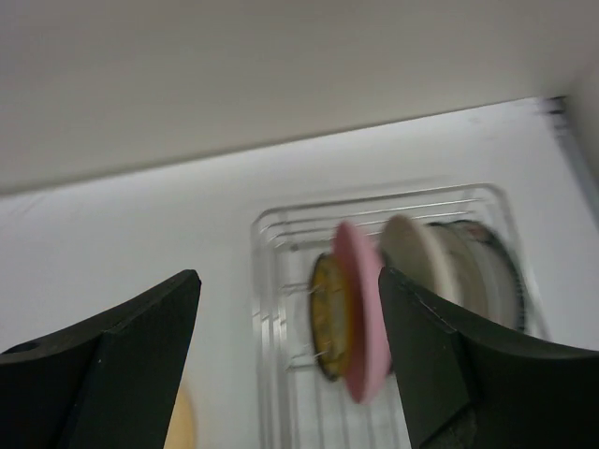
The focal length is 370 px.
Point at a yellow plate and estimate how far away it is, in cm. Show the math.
Pixel: (329, 289)
Opposite edges: (330, 254), (330, 380)
Span in the image = 380 - 254 = 126 px
Physical span ≈ 15.1 cm
Depth = focal length · physical span / span in the image = 370 · 15.1 / 126 = 44.3 cm
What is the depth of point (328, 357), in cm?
44.3
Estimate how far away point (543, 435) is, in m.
0.05
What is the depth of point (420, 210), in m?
0.56
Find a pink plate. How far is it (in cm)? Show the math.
Pixel: (354, 250)
Opposite edges: (355, 225), (370, 399)
Span in the image = √((370 - 355)² + (399 - 225)²) = 175 px
Physical span ≈ 16.8 cm
Depth = focal length · physical span / span in the image = 370 · 16.8 / 175 = 35.5 cm
